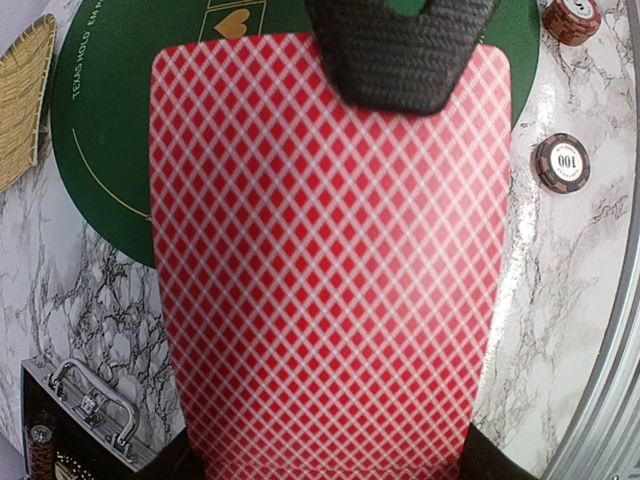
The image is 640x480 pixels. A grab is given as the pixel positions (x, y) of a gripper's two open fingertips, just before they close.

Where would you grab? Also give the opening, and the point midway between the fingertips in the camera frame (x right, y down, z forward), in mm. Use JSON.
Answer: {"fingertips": [[542, 122], [579, 206]], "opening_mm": 62, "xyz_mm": [158, -55, 184]}

